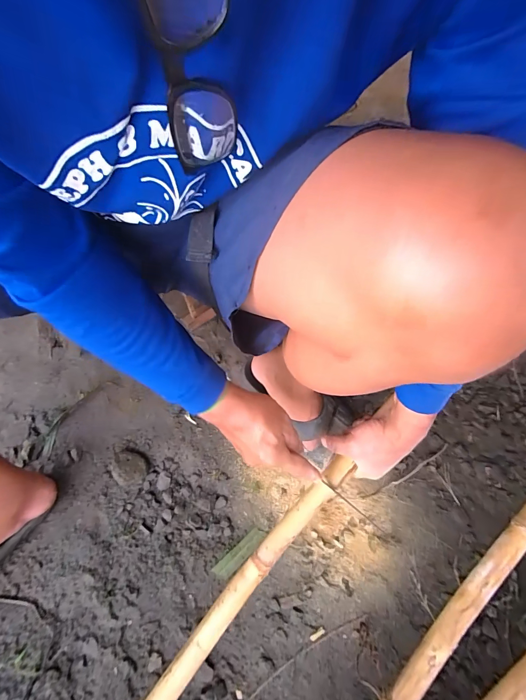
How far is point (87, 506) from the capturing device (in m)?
0.574

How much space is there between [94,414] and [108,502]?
0.162 meters

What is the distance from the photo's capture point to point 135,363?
1.078 ft

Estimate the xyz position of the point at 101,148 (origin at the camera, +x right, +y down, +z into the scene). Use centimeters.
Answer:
(-9.7, -12.1, 20.0)

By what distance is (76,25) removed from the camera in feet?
0.480

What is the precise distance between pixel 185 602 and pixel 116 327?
1.527 ft

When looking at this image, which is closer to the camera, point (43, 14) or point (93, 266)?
point (43, 14)

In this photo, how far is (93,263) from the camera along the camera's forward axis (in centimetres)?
28.3

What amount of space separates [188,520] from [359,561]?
0.290 metres

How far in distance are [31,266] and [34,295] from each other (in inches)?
1.07

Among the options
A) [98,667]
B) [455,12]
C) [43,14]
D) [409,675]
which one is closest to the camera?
[43,14]

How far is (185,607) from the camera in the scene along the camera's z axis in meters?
0.516

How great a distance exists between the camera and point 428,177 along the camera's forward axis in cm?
14.8

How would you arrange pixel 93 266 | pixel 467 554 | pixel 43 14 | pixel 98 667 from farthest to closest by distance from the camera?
1. pixel 467 554
2. pixel 98 667
3. pixel 93 266
4. pixel 43 14

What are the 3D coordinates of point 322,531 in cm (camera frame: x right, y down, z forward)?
(10.0, 30.7, 56.3)

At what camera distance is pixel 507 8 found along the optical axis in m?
0.152

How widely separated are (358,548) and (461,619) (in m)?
0.158

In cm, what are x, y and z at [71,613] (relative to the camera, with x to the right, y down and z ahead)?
(-29.3, 40.3, 51.1)

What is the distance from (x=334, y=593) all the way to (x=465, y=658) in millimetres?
204

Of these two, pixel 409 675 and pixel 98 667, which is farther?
pixel 98 667

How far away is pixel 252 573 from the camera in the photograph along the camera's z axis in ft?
1.456

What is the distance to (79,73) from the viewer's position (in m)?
0.162

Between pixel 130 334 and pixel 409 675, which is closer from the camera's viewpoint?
pixel 130 334
